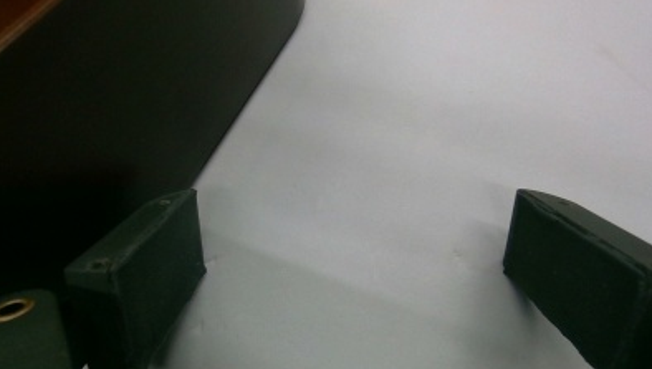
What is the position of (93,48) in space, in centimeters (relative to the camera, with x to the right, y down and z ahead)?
(-6.1, -3.5, 9.3)

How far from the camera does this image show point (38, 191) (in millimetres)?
90

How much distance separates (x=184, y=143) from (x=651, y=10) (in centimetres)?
23.8

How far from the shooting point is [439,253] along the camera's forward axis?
13.4cm

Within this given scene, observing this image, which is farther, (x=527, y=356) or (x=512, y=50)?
(x=512, y=50)

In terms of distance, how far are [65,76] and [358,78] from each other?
4.74 inches

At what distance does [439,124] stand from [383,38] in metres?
0.06

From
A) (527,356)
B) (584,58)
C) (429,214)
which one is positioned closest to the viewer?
(527,356)

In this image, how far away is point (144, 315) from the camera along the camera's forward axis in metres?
0.07

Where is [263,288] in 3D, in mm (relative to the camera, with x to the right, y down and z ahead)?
(-23, 38, 131)

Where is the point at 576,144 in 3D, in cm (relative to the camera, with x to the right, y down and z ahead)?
(10.6, -1.7, 15.2)

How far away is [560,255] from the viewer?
80 mm

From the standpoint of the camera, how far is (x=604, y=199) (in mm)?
140

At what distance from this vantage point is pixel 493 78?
0.559 ft

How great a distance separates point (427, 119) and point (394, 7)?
78 mm

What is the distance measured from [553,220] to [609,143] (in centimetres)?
10.1

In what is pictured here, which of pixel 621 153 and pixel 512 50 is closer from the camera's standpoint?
pixel 621 153

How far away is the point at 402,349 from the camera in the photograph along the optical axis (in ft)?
0.39

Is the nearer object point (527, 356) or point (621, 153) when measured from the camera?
point (527, 356)

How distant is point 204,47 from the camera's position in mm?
131

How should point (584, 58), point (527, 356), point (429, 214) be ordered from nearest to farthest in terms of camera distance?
point (527, 356) → point (429, 214) → point (584, 58)

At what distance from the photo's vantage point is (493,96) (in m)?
0.17

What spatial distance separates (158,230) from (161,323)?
20 mm
